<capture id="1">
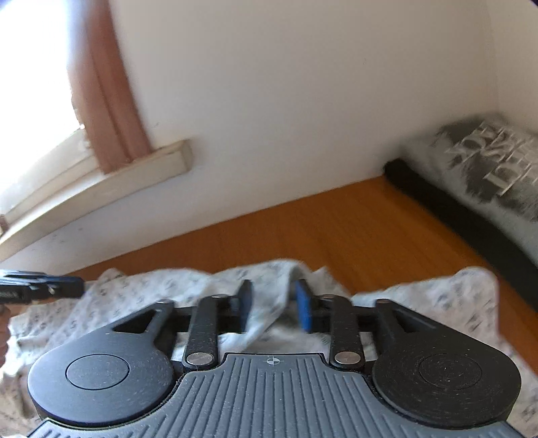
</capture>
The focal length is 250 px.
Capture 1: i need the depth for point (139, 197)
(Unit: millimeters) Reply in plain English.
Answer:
264 millimetres or so.
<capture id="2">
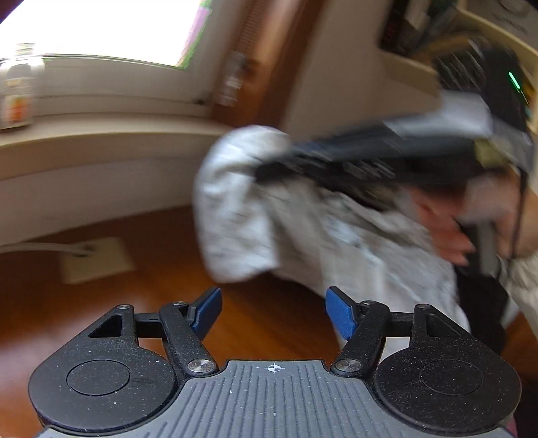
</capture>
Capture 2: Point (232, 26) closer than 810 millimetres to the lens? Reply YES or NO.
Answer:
YES
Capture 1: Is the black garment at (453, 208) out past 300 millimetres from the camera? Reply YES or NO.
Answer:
NO
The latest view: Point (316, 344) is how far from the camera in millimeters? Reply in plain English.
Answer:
The depth is 221 millimetres.
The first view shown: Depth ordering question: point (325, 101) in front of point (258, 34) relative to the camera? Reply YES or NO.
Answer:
NO
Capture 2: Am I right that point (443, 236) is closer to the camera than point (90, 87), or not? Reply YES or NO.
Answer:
YES
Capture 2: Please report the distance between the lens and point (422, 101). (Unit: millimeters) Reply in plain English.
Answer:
That's 745 millimetres.
